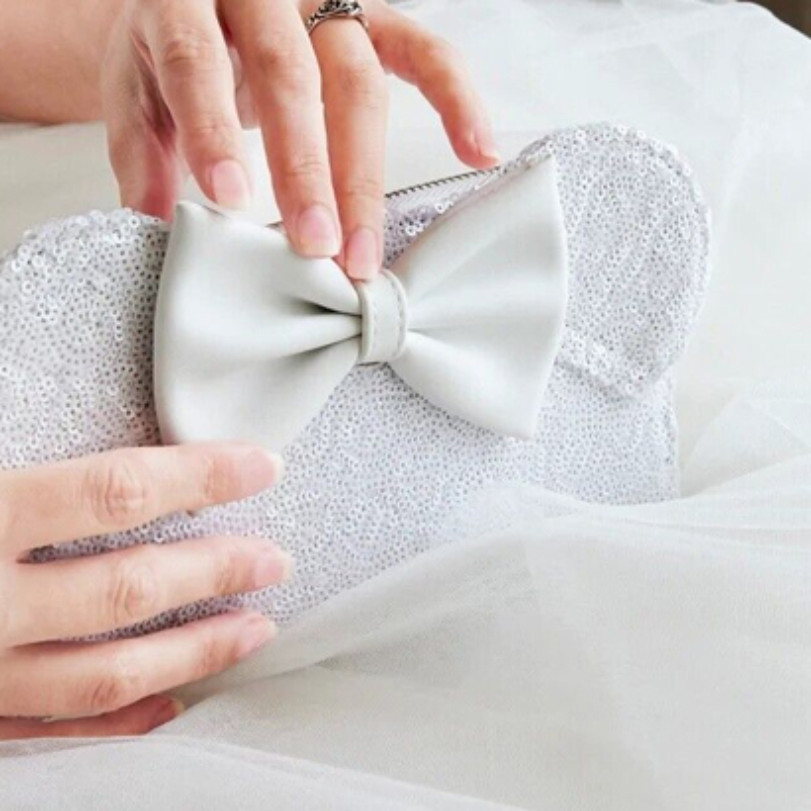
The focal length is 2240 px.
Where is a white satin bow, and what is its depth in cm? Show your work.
Pixel: (331, 323)
Endpoints: (157, 351), (564, 287)
Size in pixels = √((564 - 157)² + (351 - 287)²) = 412 px
Real size ≈ 10.1 cm
Depth = focal length × real size / size in pixels = 2240 × 10.1 / 412 = 54.9 cm
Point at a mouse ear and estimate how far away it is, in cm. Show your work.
Pixel: (628, 254)
Endpoints: (618, 127), (637, 394)
Size in pixels = √((637 - 618)² + (394 - 127)²) = 268 px
Real size ≈ 7.2 cm
Depth = focal length × real size / size in pixels = 2240 × 7.2 / 268 = 60.2 cm
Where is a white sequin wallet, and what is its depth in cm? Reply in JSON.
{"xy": [343, 362], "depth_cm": 54.8}
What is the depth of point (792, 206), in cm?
69.3
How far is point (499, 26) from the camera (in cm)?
78.0
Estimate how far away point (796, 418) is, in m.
0.611
